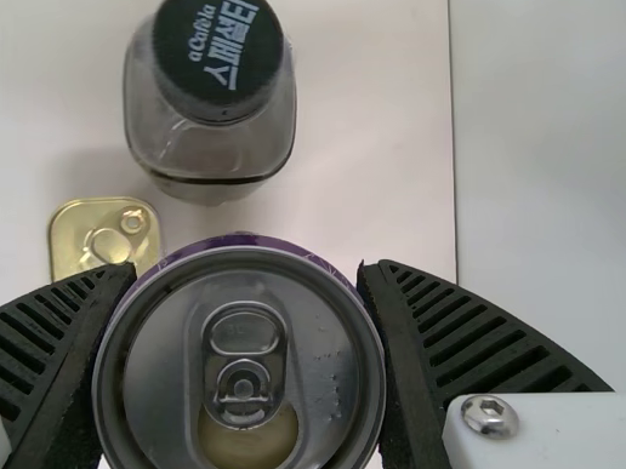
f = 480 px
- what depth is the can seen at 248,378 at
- 8.7 cm
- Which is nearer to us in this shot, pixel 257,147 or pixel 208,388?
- pixel 208,388
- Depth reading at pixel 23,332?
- 8.6 cm
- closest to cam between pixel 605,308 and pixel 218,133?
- pixel 218,133
